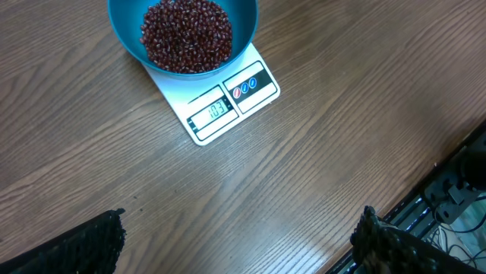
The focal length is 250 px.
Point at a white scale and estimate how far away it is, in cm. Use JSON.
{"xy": [213, 102], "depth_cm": 35.7}
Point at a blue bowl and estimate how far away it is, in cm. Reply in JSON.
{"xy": [127, 11], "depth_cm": 29.7}
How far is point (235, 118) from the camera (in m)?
0.363
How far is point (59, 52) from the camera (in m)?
0.347
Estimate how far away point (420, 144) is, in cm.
42.8
